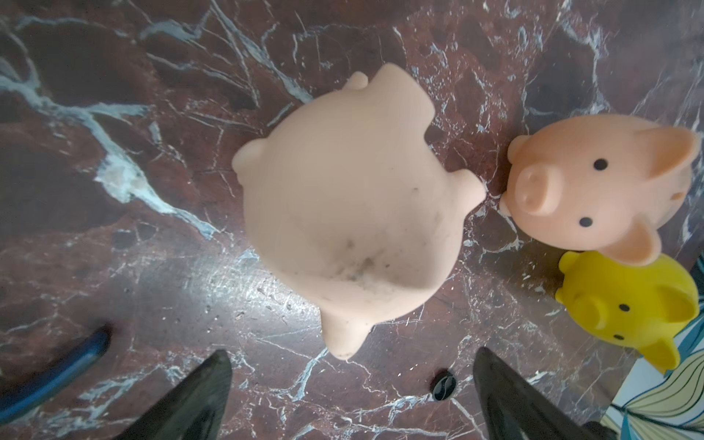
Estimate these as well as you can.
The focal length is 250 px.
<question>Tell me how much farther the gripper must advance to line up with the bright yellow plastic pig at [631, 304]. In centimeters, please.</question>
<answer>12.4 centimeters</answer>
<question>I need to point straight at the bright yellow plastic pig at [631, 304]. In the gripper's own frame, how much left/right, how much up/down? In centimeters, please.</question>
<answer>28.6 centimeters right, then 9.7 centimeters down</answer>
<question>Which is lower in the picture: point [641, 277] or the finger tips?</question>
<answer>the finger tips</answer>
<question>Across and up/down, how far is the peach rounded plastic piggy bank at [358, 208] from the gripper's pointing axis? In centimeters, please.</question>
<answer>0.2 centimeters right, then 5.2 centimeters up</answer>
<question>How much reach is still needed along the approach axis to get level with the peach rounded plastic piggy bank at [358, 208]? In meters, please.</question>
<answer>0.018 meters</answer>
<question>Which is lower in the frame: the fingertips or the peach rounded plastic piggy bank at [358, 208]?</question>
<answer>the fingertips</answer>
